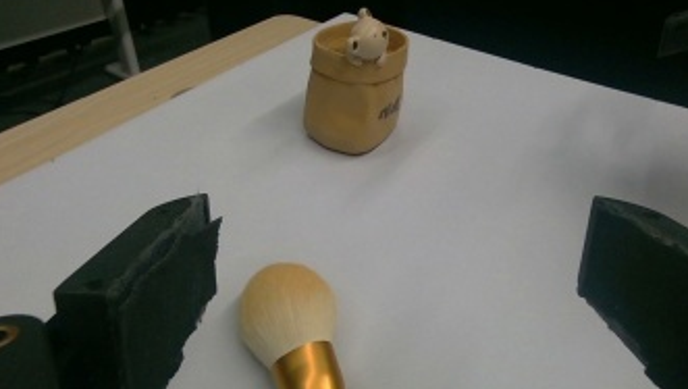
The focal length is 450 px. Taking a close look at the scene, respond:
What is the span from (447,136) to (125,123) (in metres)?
0.265

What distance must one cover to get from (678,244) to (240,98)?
0.382 m

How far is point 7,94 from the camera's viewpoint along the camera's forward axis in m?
1.682

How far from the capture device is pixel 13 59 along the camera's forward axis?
1808 mm

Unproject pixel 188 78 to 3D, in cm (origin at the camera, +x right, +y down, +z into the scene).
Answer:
(-16.3, -12.2, 47.7)

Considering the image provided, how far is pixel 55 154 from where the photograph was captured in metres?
0.366

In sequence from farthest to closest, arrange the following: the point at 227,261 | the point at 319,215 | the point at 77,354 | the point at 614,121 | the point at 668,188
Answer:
1. the point at 614,121
2. the point at 668,188
3. the point at 319,215
4. the point at 227,261
5. the point at 77,354

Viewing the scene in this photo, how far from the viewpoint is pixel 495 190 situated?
0.331 metres

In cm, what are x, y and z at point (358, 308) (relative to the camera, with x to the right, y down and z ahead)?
(0.8, 6.2, 24.7)

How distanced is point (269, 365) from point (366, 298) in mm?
70

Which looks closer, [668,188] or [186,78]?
[668,188]

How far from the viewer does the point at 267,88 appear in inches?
16.69

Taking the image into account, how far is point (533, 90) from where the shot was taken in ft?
1.484

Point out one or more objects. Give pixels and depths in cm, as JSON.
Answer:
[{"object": "makeup brush", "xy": [294, 350], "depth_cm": 20.0}]

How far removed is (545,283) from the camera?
26.8 cm

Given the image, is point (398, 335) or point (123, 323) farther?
point (398, 335)

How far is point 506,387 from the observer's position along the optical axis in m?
0.218

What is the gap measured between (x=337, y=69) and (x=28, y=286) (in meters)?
0.225
